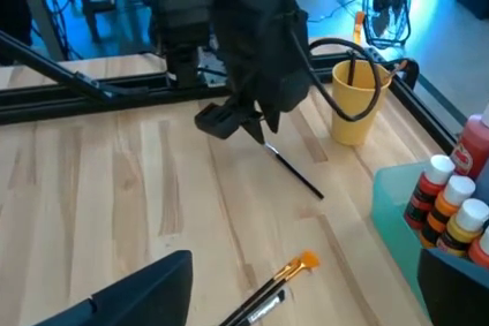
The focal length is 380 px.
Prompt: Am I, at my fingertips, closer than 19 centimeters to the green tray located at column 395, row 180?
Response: No.

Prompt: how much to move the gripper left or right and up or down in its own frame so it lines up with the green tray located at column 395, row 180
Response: Right 13.3 centimeters and down 8.1 centimeters.

